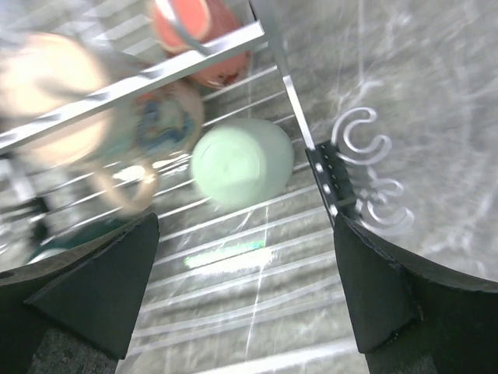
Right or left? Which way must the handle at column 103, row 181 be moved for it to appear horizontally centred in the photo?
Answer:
Right.
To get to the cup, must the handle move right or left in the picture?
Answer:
Right.
